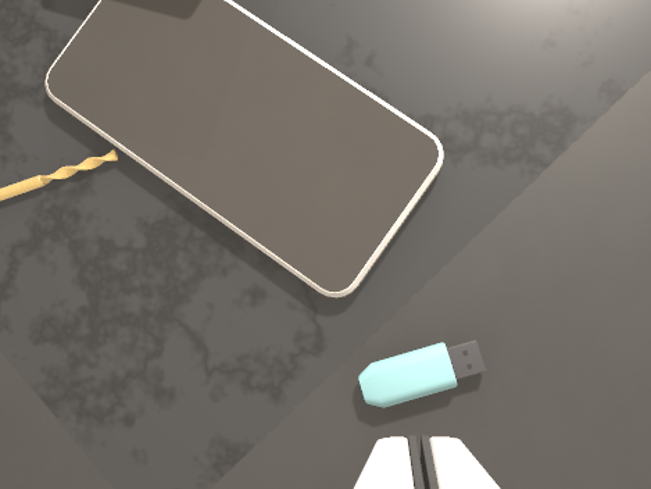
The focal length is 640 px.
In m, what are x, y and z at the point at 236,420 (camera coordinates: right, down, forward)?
(-0.035, 0.070, 0.259)

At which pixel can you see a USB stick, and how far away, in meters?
(419, 373), 0.242 meters

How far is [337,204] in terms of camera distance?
0.834 feet

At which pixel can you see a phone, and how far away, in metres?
(244, 122), 0.263 metres

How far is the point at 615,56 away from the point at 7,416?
0.288 meters

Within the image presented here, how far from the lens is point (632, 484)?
236 mm

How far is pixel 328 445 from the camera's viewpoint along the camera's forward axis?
25.3 cm

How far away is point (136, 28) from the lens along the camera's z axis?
0.274m

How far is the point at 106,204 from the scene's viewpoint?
0.276 metres

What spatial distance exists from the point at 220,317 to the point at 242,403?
0.036m

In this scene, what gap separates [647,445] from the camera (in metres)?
0.237

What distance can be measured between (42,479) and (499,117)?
0.776 feet

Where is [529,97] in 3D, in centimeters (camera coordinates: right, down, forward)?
(8.2, -5.9, 25.7)

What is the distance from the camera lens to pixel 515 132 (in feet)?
0.840

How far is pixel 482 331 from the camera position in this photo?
0.819 feet
